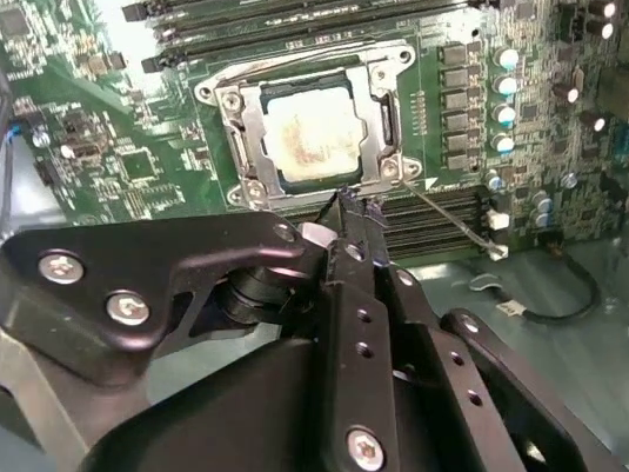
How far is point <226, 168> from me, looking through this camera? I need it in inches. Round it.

10

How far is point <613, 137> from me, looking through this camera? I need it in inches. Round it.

9

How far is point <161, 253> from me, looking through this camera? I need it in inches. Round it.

3

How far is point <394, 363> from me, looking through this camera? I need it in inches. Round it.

4

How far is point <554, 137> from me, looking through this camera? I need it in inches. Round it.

9

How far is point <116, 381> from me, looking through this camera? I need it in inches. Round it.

3

